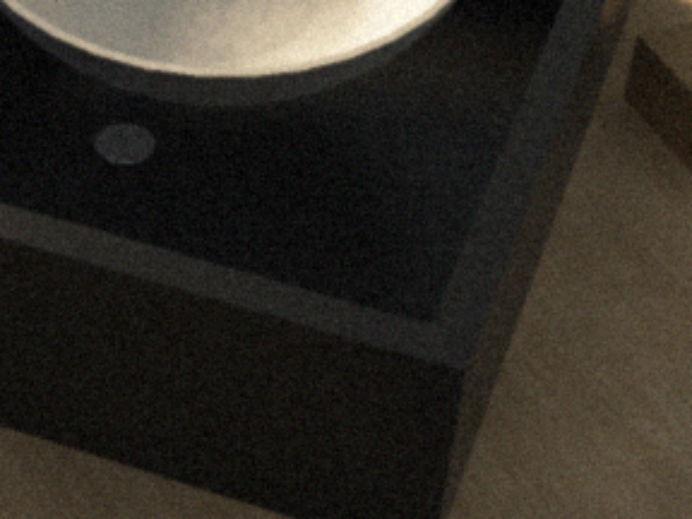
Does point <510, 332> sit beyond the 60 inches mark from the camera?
No
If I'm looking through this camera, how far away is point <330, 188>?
25.9 inches
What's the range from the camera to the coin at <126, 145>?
26.1 inches
